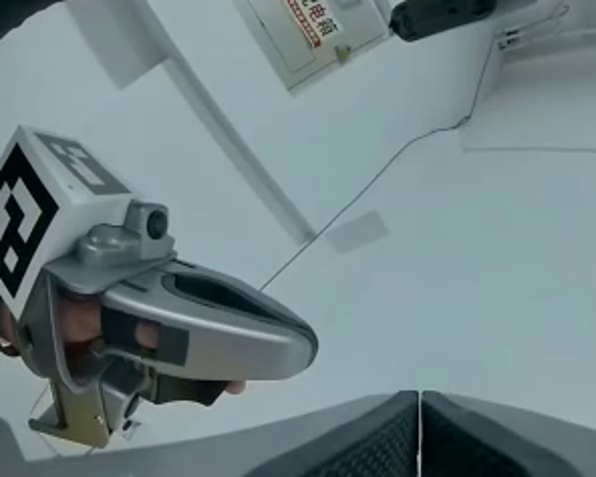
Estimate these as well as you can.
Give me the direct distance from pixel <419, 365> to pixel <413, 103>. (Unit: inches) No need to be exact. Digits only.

39

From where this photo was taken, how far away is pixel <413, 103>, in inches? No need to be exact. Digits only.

43

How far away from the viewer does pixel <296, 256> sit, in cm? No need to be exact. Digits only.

104

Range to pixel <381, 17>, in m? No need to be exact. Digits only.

1.01

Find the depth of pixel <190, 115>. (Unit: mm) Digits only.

847

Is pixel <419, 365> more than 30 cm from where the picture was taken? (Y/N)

Y

